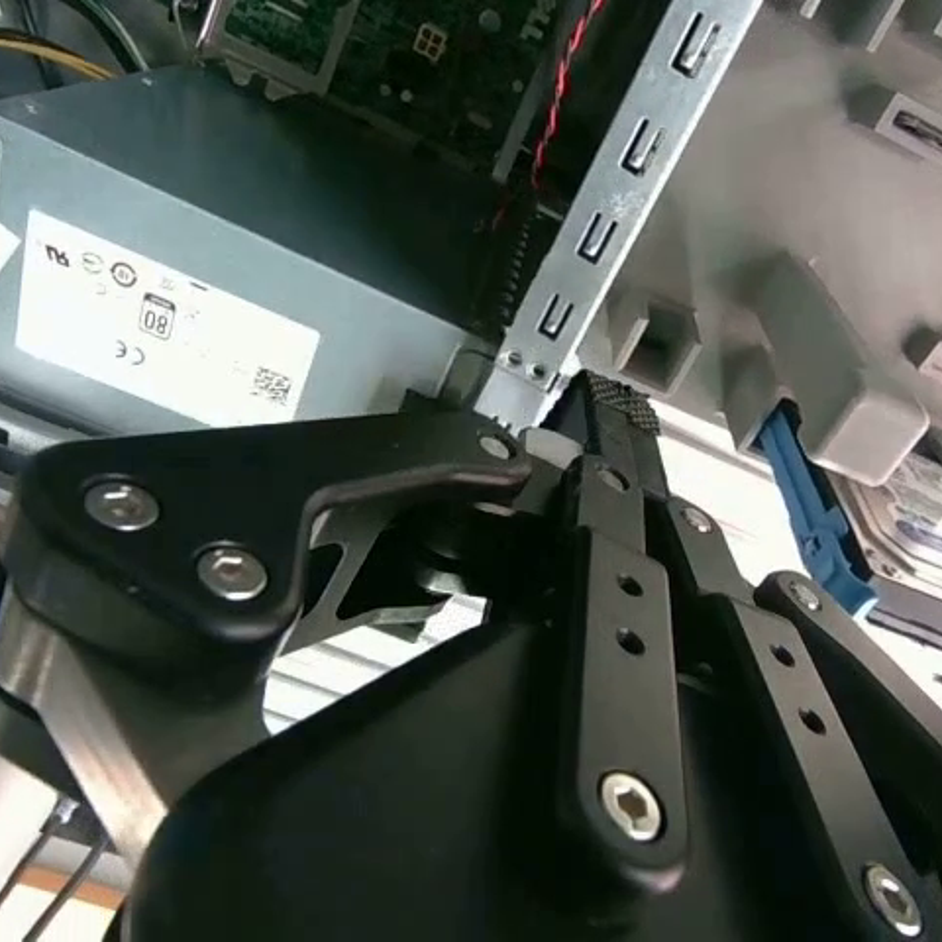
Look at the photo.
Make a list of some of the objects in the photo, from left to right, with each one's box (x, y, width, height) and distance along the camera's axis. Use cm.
- green circuit board: [224, 0, 335, 169], 29.9 cm
- red wire: [532, 0, 74, 188], 16.3 cm
- blue plastic drive bracket: [758, 408, 119, 208], 27.9 cm

